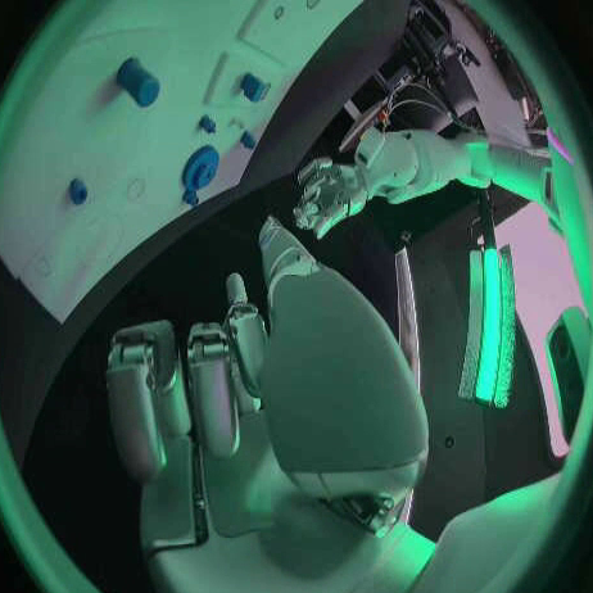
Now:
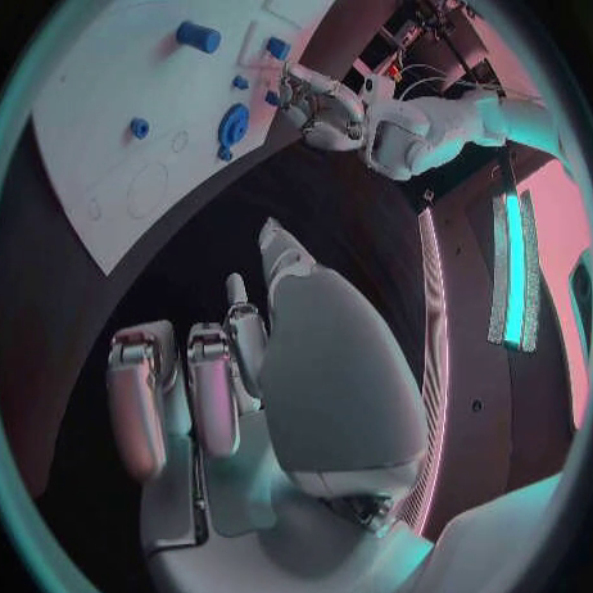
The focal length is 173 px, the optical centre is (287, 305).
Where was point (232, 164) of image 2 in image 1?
[201, 206]
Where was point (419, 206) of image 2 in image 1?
[396, 244]
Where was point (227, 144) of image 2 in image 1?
[193, 188]
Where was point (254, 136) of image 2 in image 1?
[226, 178]
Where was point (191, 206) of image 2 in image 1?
[155, 247]
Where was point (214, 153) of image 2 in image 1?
[179, 197]
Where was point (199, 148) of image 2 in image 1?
[159, 194]
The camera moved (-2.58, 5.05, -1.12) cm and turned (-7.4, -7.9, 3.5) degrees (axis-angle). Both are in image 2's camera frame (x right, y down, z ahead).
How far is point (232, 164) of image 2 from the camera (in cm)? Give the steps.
In image 1: (201, 206)
Lens distortion: too large to triangulate
Depth by eye ≈ 33.1 cm
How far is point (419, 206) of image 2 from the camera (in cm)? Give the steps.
In image 1: (396, 244)
Lens distortion: too large to triangulate
Depth by eye ≈ 214.2 cm
